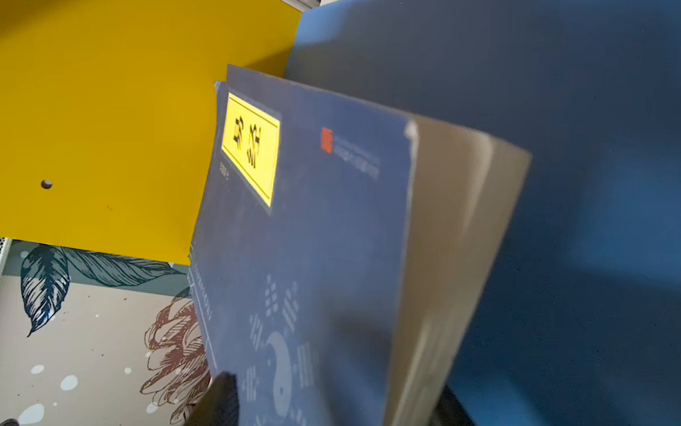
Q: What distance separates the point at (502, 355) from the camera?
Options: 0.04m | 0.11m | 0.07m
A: 0.11m
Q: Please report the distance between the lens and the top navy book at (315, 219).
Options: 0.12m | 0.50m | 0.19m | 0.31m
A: 0.12m
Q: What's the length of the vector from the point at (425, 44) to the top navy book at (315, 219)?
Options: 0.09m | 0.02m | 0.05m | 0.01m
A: 0.09m
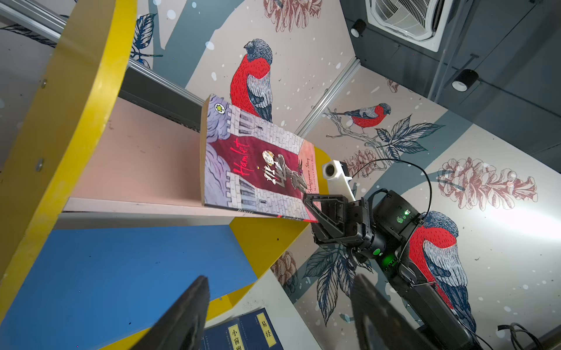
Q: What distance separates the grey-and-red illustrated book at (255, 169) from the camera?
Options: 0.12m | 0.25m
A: 0.25m
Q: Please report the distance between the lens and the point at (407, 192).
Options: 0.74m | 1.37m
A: 0.74m
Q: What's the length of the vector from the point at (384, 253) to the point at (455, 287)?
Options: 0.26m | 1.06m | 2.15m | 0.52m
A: 0.52m
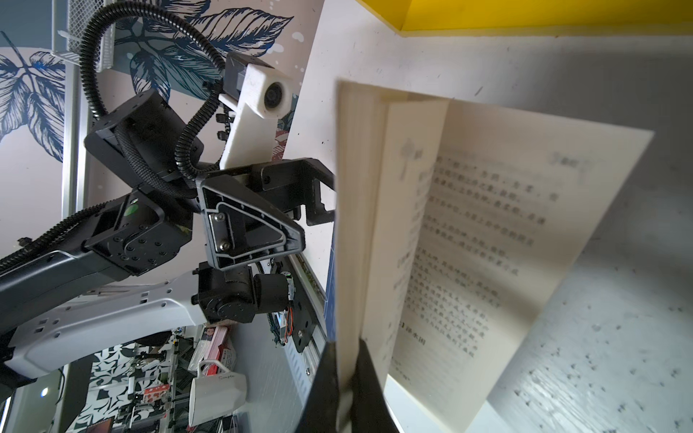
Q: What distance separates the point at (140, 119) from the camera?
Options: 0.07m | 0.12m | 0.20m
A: 0.20m
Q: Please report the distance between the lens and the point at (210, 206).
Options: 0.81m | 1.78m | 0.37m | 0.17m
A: 0.17m
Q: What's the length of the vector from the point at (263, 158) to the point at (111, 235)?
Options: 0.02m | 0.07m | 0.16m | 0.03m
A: 0.16m
